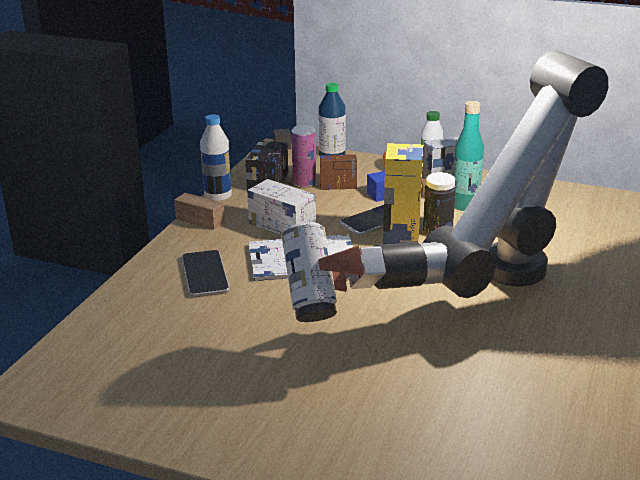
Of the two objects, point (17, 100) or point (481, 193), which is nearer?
point (481, 193)

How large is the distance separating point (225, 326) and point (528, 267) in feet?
1.84

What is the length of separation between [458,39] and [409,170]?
0.65 meters

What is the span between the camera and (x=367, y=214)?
195.2 cm

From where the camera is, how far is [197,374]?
1.49 meters

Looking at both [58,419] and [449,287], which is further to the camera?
[449,287]

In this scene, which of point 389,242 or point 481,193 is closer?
point 481,193

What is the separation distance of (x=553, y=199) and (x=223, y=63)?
142.81 inches

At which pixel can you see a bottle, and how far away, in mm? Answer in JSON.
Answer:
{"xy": [332, 122], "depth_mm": 2175}

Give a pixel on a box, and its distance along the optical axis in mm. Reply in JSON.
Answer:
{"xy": [279, 206], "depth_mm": 1861}

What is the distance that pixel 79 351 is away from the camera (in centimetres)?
154.6

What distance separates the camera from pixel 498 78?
7.503ft

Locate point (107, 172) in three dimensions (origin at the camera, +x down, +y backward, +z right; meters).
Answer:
(-0.224, -3.086, -0.704)

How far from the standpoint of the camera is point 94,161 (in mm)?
3085

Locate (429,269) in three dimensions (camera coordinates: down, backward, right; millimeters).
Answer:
(49, -1547, 182)

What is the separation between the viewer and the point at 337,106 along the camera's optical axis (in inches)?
85.18

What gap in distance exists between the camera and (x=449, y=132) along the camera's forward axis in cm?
240.0

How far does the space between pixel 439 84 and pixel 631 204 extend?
0.60 metres

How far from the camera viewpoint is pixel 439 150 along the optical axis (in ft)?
6.72
